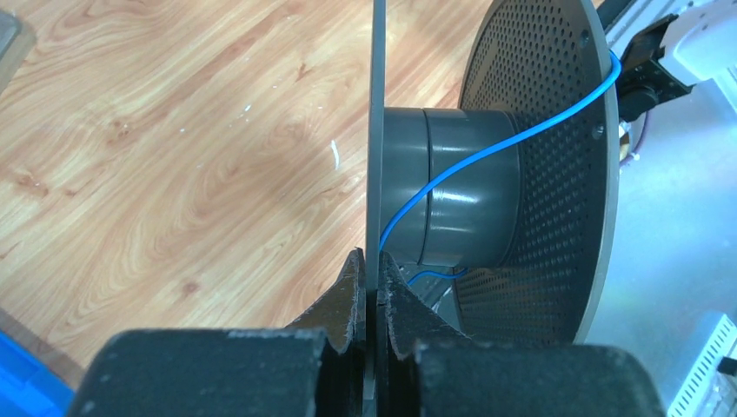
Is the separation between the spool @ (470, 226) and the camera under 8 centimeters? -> Nope.
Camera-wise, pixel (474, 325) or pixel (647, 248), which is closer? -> Pixel (474, 325).
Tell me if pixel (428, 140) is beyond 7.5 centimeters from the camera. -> Yep.
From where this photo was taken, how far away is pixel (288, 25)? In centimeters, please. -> ~42.1 centimeters.
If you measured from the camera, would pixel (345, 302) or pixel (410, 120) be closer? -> Pixel (345, 302).
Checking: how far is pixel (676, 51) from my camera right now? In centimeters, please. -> ~37.1 centimeters.
